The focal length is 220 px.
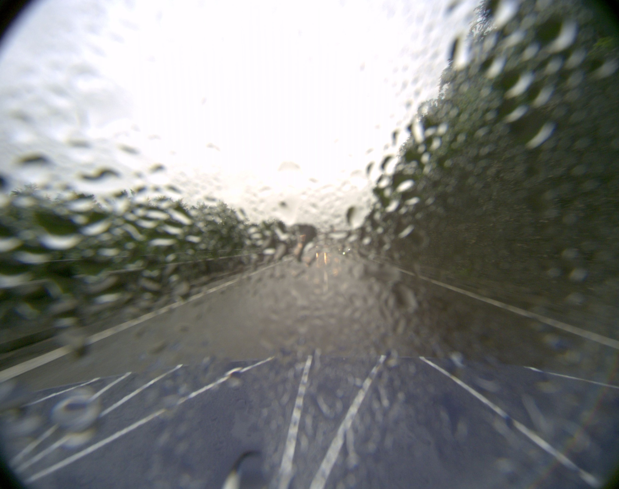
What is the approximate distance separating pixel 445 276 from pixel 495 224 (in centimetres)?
262

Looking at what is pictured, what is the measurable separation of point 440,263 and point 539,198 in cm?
482

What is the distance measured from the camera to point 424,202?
14.6 metres

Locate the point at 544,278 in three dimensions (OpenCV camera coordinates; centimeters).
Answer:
(599, 81, 558)

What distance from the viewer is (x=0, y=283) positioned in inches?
290

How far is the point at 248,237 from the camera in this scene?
3917 cm

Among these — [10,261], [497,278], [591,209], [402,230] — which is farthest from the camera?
[402,230]

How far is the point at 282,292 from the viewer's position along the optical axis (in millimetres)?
7641

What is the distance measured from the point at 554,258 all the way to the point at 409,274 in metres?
5.55

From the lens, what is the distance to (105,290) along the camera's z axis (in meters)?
5.42

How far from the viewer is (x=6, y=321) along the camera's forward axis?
372 cm

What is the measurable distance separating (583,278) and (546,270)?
803mm

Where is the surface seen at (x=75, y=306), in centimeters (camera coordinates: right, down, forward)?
(-518, 132, 479)

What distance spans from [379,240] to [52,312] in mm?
24461

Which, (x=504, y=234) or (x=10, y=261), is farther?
(x=10, y=261)

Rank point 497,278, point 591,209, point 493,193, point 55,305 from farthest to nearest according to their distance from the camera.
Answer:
point 493,193, point 497,278, point 591,209, point 55,305

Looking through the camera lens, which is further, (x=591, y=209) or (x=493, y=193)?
(x=493, y=193)

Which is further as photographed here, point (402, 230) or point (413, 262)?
point (402, 230)

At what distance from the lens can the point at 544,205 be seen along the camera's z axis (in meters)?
6.08

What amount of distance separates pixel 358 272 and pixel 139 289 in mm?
9211

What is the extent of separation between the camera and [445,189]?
12.2m

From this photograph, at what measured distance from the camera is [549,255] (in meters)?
5.61

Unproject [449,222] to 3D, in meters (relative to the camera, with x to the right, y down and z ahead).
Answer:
(6.85, -1.21, 10.74)
